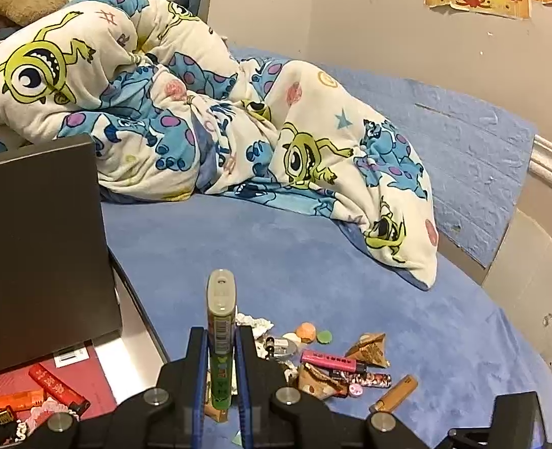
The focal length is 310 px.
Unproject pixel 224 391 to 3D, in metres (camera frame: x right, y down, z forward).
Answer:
(-0.022, 0.077, 0.128)

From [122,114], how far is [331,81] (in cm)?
53.3

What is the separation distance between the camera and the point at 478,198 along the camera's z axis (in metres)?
0.692

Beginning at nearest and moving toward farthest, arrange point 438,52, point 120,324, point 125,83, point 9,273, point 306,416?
point 306,416 < point 9,273 < point 120,324 < point 125,83 < point 438,52

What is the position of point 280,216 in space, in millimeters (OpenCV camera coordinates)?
(9, -16, 670)

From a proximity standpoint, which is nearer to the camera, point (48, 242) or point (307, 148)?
point (48, 242)

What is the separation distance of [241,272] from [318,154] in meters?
0.422

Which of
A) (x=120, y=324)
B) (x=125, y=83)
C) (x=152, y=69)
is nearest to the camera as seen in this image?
(x=120, y=324)

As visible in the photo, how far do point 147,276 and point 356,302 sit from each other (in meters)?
0.315

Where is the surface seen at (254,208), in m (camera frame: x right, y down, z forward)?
(-0.047, -0.036, 0.693)

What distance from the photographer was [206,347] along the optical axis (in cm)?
9.7

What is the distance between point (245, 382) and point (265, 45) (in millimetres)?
1413

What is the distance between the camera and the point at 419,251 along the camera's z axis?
54.1cm

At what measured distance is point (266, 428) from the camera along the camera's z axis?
0.205ft

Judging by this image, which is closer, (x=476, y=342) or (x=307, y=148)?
(x=476, y=342)

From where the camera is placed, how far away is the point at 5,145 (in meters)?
0.451

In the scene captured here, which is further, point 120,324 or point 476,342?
point 476,342

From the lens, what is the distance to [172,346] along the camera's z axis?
0.318 metres

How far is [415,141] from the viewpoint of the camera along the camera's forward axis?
864 millimetres

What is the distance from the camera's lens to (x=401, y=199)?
61.0 centimetres

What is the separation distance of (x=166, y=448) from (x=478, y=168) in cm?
87.2

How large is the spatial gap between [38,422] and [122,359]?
0.121 metres

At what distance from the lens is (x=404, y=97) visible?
2.875ft
